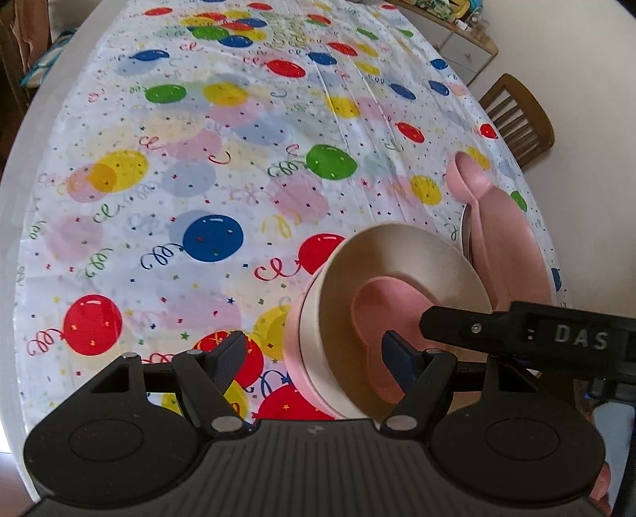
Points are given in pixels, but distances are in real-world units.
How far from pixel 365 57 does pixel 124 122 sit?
393 mm

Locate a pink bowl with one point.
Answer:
[293,349]

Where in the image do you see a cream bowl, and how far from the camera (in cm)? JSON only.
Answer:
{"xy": [398, 259], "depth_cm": 16.0}

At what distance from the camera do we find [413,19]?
0.73 metres

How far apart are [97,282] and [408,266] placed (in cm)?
20.6

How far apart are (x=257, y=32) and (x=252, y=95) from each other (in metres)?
0.17

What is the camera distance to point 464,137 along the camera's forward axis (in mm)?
411

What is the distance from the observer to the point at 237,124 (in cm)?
26.2

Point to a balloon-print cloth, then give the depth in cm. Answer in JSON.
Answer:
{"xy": [222, 167], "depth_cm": 23.9}

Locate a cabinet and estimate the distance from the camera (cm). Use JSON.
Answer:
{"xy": [465, 51], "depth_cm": 88.7}

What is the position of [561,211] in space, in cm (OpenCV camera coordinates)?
(96.8, -21.0, 85.2)

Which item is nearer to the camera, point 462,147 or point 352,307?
point 352,307

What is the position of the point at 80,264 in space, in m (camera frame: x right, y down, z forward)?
(-0.171, 0.000, 0.168)

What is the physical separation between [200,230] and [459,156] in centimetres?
26.6

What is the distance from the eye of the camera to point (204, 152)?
238mm

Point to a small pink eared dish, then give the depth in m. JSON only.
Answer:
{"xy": [378, 302], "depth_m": 0.161}

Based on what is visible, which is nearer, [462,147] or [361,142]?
[361,142]

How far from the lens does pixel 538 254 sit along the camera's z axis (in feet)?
0.99

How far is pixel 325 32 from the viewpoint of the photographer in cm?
40.4

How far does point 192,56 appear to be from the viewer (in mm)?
281

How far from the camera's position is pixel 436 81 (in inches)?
18.59

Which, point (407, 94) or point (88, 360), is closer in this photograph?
point (88, 360)
